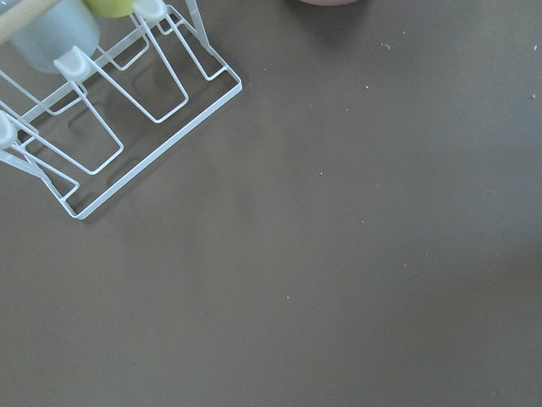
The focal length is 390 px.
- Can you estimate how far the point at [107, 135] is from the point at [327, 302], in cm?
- 29.4 cm.
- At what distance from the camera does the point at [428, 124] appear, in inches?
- 16.7 in.
